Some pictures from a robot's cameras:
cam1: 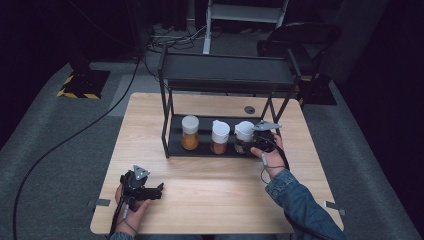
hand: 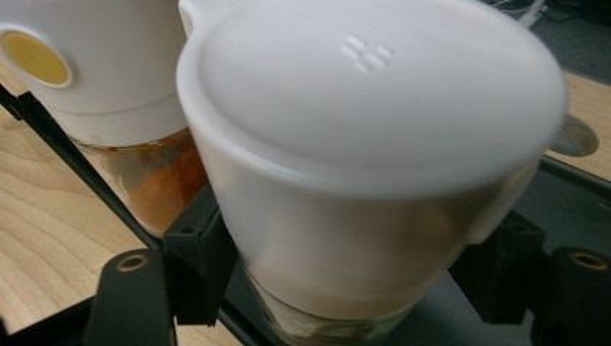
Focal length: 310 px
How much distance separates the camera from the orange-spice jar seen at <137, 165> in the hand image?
about 112 millimeters
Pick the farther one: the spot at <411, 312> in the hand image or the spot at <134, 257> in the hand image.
the spot at <411, 312> in the hand image
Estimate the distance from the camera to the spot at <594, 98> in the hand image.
about 264 millimeters
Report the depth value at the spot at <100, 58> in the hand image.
about 79 millimeters
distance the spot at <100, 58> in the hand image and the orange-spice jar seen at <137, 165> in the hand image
about 44 millimeters
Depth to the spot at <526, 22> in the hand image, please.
about 1466 millimeters
